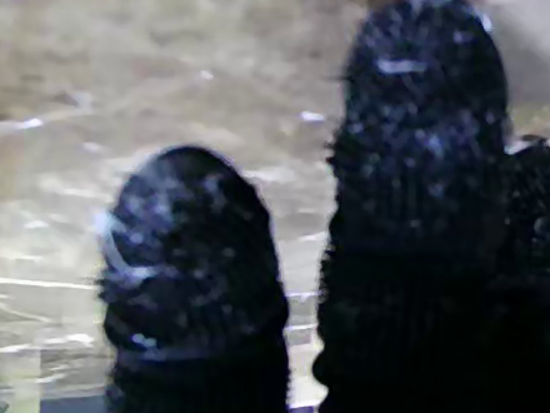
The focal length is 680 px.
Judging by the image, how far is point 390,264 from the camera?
76 millimetres

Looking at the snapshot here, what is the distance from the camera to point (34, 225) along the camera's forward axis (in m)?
0.168

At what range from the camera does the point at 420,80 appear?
74mm

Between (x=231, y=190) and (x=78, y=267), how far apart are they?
0.116 m

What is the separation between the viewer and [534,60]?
3.39 inches

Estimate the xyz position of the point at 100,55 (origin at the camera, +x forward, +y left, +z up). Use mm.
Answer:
(104, 22, 20)

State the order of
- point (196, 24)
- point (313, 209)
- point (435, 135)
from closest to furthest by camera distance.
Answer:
1. point (435, 135)
2. point (196, 24)
3. point (313, 209)

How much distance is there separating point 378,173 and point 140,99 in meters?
0.050

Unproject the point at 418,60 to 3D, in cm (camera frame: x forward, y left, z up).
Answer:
(7.4, -1.5, 1.6)

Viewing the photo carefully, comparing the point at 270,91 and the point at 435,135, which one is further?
the point at 270,91

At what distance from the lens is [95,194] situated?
0.496ft

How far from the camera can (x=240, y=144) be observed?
0.130 m

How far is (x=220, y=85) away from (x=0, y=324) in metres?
0.174

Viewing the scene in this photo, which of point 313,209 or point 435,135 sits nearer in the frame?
point 435,135

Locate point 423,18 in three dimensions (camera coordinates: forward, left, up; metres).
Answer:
(0.076, -0.016, 0.021)

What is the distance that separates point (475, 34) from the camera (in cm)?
7.5

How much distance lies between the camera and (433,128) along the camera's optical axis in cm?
7.4

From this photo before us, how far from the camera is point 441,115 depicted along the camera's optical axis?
0.243ft

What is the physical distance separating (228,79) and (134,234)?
3.5cm

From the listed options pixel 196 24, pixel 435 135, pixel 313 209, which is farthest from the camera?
pixel 313 209

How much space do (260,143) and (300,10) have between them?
39 mm
